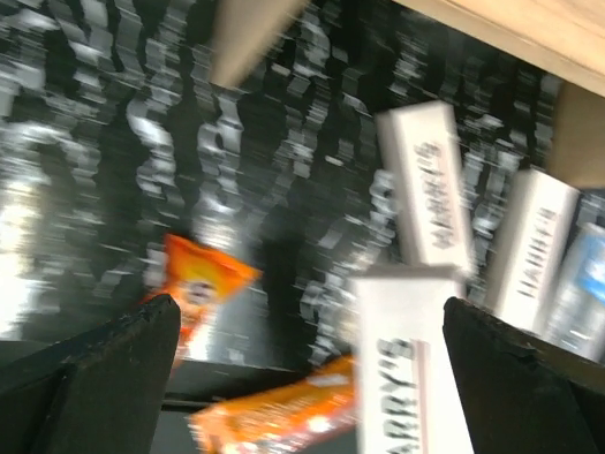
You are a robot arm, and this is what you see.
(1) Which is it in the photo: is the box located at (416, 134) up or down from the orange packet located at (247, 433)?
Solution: Up.
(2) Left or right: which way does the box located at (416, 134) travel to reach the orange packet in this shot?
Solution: Left.
